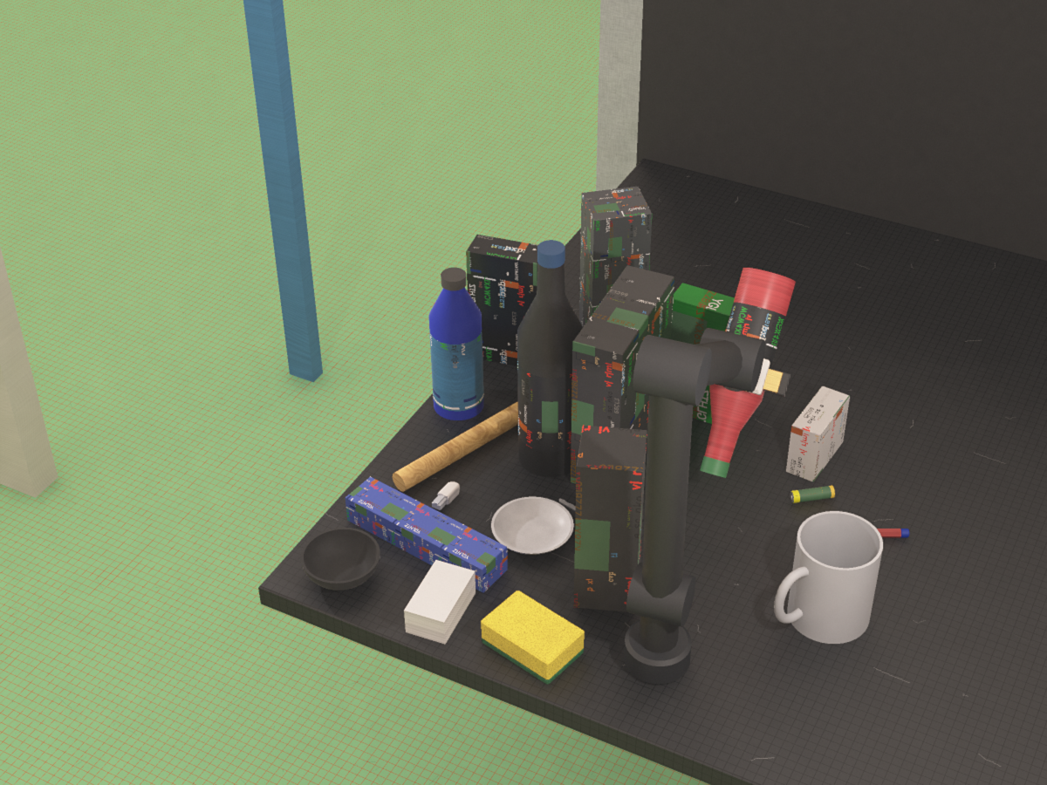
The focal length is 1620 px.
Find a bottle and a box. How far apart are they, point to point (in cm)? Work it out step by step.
Bottle: pixel (546, 370), depth ≈ 182.0 cm
Box: pixel (817, 433), depth ≈ 186.6 cm
Difference in the image plane ≈ 32.2 cm
Depth difference = 186.6 − 182.0 = 4.6 cm
Straight-line distance = √(difference in the image plane² + depth difference²) = √(32.2² + 4.6²) = 32.5 cm
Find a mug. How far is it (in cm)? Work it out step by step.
Position in the image: (830, 590)
Edges: (812, 638), (854, 514)
Apparent size = √((854 − 812)² + (638 − 514)²) = 131 px
Real size ≈ 13.8 cm
Distance from the camera = focal length × real size ÷ apparent size = 1620 × 13.8 ÷ 131 = 170.7 cm
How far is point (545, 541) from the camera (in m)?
1.831
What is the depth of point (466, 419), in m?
2.005
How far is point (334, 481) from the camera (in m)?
3.164
